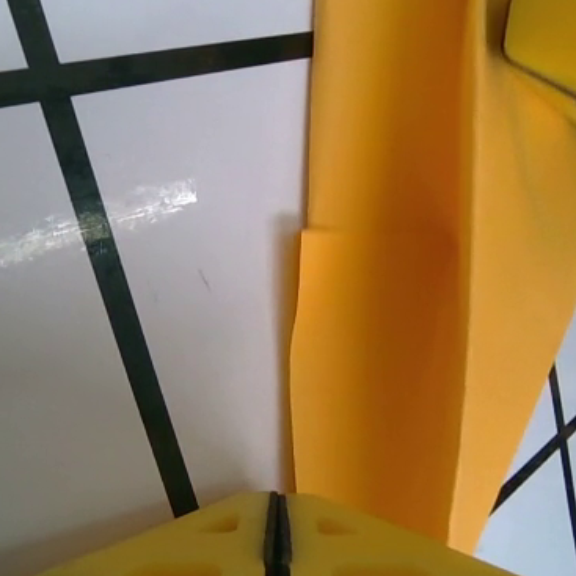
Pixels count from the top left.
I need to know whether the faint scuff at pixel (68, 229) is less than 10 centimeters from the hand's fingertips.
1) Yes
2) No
1) Yes
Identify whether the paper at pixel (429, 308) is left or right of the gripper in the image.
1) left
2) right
2) right
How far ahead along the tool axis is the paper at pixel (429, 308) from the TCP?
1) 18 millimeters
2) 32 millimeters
2) 32 millimeters
